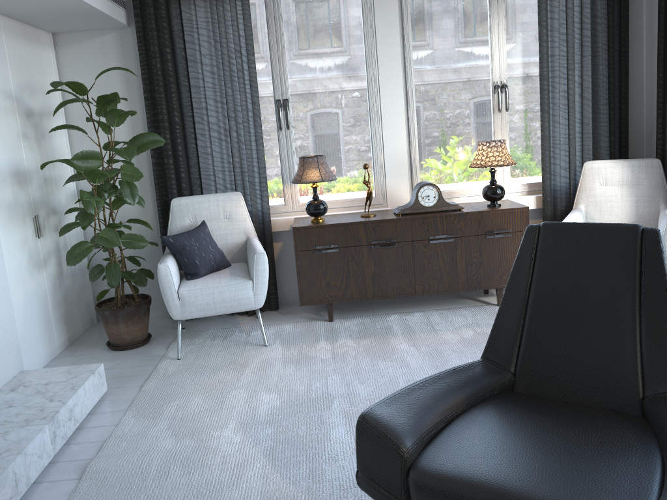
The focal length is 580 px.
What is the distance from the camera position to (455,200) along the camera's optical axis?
12.7 feet

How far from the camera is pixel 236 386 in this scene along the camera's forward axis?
2708 mm

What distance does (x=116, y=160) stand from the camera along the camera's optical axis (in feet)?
10.2

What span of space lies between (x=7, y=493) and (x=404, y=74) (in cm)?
303

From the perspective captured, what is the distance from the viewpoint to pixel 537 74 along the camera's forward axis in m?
3.78

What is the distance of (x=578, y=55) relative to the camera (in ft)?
12.0

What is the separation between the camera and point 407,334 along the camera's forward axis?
3.19m

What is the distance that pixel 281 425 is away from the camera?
2.30 metres

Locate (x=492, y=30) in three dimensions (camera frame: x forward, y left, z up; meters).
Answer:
(3.70, -1.02, 1.26)

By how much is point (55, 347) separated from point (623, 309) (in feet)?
9.88

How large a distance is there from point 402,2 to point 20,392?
3.01m

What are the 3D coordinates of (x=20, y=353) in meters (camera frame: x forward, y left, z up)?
(2.74, 1.48, -0.60)

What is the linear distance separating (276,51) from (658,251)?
272cm

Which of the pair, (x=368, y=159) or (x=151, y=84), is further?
(x=368, y=159)

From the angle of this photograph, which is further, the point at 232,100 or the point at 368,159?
the point at 368,159

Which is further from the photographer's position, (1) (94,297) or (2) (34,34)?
(1) (94,297)

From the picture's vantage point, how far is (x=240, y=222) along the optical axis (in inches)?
141

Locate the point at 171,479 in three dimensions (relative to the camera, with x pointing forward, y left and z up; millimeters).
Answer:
(2003, 562, -877)

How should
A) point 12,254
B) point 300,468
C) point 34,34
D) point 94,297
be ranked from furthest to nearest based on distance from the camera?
point 94,297, point 34,34, point 12,254, point 300,468

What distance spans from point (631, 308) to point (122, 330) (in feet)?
8.79

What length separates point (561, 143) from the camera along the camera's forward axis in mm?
3713

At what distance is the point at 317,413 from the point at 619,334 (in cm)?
125

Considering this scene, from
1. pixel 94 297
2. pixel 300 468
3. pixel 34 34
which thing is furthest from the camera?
pixel 94 297
